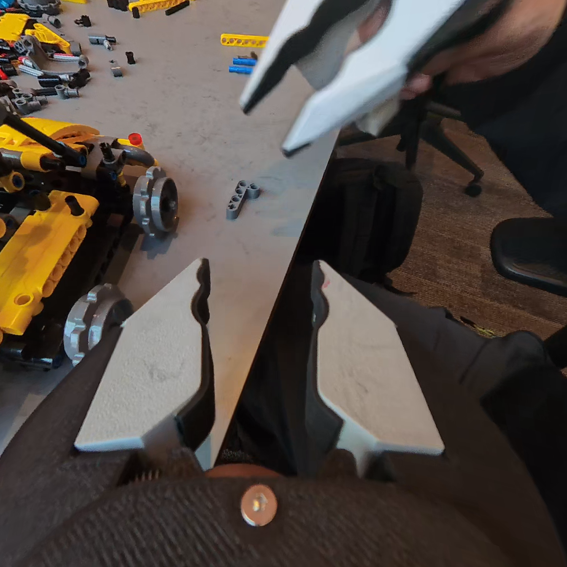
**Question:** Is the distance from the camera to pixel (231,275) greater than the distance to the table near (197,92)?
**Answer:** No

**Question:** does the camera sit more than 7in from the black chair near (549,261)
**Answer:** Yes

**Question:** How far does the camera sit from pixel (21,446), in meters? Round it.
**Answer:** Around 0.06m.

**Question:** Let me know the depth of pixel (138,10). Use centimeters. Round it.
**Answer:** Around 35cm.

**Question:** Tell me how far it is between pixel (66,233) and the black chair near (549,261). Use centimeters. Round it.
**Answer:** Close to 36cm.

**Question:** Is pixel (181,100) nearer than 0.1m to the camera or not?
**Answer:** No

